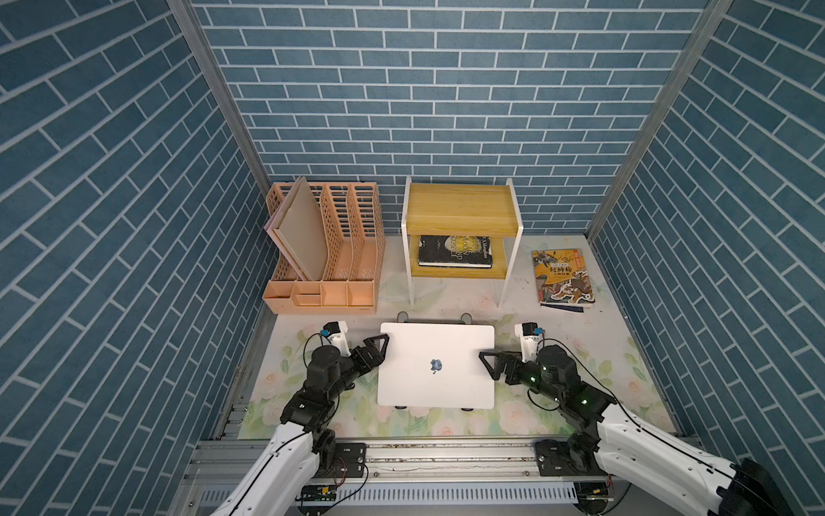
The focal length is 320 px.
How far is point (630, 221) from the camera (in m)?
1.053
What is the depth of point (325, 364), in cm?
61.7
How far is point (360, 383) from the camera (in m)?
0.872
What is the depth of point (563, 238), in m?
1.247
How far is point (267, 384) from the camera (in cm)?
87.6
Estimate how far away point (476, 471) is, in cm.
74.3
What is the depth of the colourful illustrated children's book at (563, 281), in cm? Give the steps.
Actual size ≈ 18.3 cm
Edges: (536, 284), (590, 278)
Apparent size = sqrt((590 - 536)^2 + (284 - 278)^2) = 54 px
Distance = focal length * actual size / apparent size = 320 * 18.3 / 54 = 108.4 cm
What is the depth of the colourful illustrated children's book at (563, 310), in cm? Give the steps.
Actual size ≈ 13.2 cm
Edges: (542, 307), (584, 312)
Apparent size = sqrt((584 - 542)^2 + (312 - 307)^2) = 42 px
Distance = focal length * actual size / apparent size = 320 * 13.2 / 42 = 100.6 cm
